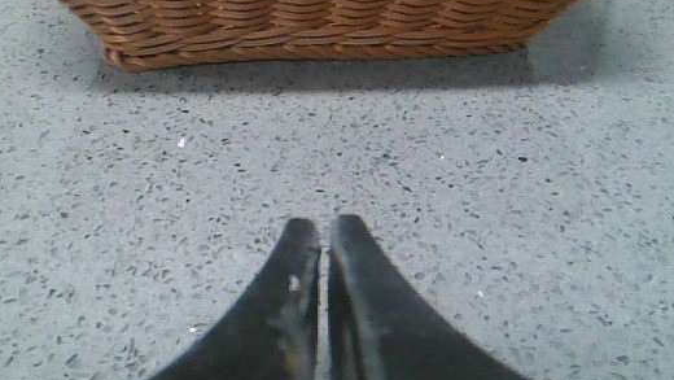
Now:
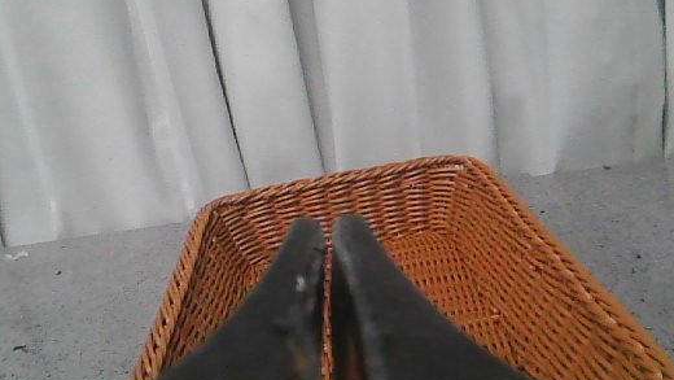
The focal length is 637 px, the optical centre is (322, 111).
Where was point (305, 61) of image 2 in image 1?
out of view
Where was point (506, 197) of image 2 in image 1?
out of view
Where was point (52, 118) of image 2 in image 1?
out of view
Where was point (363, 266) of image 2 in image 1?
on the gripper
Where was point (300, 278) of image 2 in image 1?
on the gripper
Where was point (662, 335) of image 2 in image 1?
out of view
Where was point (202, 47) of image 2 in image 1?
out of view
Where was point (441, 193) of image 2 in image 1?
out of view
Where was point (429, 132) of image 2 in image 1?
out of view
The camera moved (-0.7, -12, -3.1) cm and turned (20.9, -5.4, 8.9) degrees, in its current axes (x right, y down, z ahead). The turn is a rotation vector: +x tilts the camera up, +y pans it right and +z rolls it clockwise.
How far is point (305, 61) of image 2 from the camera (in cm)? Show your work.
Same point in image 1: out of view, so can't triangulate
Estimated depth ≈ 67.3 cm
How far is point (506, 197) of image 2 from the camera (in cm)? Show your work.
Same point in image 1: out of view, so can't triangulate
Estimated depth ≈ 46.2 cm
